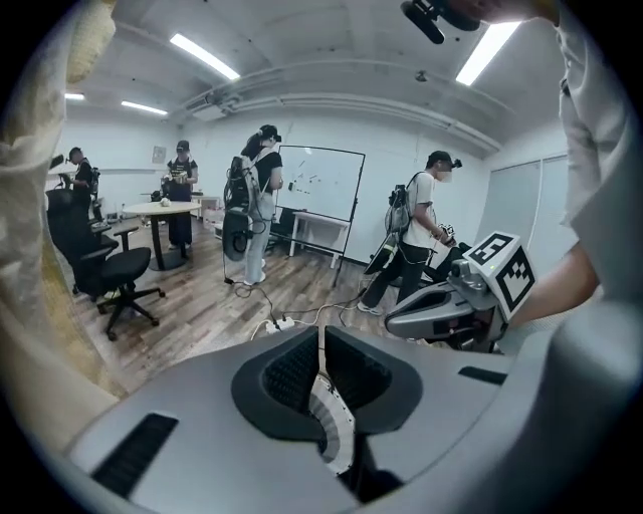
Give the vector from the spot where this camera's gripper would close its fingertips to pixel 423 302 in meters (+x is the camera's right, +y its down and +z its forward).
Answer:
(0.146, 0.015, 0.079)

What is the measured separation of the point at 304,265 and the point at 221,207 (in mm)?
2668

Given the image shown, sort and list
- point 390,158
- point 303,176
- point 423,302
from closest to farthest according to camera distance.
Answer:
point 423,302
point 303,176
point 390,158

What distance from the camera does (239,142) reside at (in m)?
2.751

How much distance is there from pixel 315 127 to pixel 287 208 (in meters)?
1.775

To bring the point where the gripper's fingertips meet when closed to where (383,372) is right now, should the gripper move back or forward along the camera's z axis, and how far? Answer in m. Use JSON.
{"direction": "back", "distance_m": 0.053}

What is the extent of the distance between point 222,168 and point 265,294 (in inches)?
134.82

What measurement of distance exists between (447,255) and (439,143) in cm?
196.5

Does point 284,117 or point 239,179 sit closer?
point 239,179

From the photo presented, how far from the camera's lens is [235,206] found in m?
1.208

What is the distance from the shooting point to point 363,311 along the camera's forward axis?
60.08 inches

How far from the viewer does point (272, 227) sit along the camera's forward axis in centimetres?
258.3

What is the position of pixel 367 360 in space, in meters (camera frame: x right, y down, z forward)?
(0.025, 0.053, 0.065)

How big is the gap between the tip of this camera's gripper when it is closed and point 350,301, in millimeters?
1656

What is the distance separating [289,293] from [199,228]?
9.794 feet

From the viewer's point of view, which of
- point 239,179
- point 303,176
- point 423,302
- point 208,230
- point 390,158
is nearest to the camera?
point 423,302

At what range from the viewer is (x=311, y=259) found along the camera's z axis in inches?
103.02

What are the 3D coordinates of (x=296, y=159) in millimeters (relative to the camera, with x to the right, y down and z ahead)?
(-272, -1307, 1842)

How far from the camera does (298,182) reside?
1.916 meters

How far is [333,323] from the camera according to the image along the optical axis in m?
1.280

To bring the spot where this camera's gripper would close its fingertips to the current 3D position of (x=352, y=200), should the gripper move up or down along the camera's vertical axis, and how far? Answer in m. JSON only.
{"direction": "up", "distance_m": 0.750}

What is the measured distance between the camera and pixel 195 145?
10.048ft

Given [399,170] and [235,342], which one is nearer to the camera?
[235,342]

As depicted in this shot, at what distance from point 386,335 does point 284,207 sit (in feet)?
6.464

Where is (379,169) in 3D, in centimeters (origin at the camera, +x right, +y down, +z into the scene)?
(104.7, -146.3, 225.5)

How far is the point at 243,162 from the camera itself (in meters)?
1.065
